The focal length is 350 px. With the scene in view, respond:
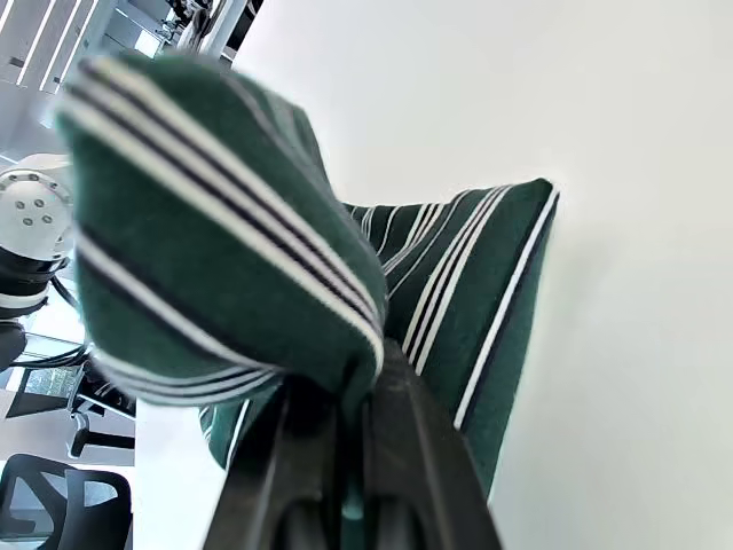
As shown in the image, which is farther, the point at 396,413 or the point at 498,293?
the point at 498,293

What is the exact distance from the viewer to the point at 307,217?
62 mm

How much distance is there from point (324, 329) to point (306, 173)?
1.13 inches

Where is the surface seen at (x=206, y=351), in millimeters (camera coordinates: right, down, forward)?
(-27, 9, 60)

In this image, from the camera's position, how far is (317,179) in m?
0.066

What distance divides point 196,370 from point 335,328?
2.6 cm

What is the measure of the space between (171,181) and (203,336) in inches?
0.98

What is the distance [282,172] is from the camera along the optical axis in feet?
0.197

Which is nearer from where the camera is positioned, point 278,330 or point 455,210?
point 278,330

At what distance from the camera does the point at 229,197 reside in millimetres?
55

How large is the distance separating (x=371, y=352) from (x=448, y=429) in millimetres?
19

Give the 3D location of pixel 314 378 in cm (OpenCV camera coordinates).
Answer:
(-1.0, 1.5, 6.6)

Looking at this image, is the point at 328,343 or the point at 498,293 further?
the point at 498,293

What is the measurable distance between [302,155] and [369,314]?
0.107ft

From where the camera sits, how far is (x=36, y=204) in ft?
0.752

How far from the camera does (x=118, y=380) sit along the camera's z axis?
0.065 meters

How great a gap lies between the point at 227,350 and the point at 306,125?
4.9 centimetres

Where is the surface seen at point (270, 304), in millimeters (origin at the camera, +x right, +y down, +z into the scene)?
(-16, 1, 60)

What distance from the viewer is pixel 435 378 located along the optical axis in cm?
10.1

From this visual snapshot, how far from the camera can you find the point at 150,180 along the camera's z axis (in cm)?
5.1

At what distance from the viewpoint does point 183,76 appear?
5.0 cm
